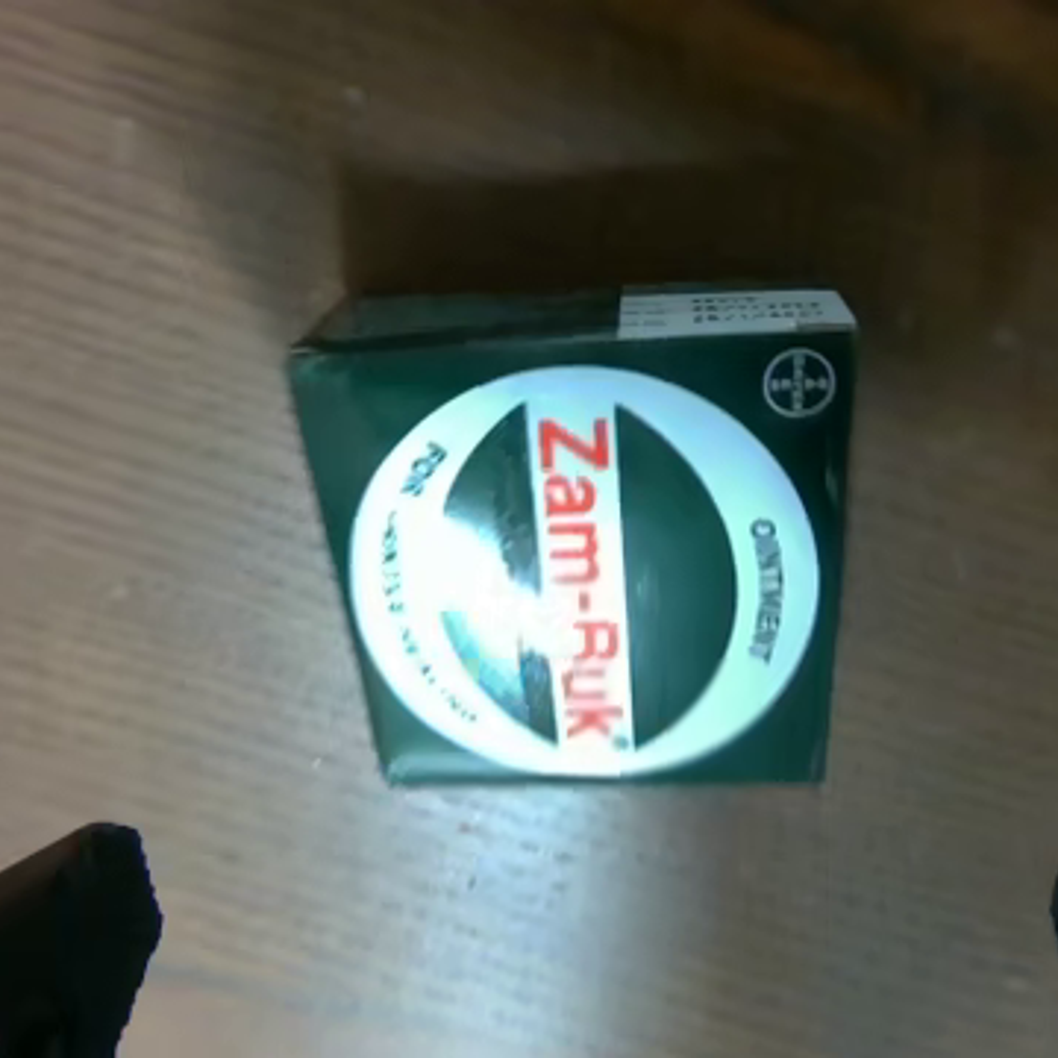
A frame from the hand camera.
The green box seen at (577, 451) width?
a) 2.3 inches b) 1.4 inches
a) 2.3 inches

Camera distance of the green box seen at (577, 451)?
a) 1.9 inches b) 4.2 inches
b) 4.2 inches

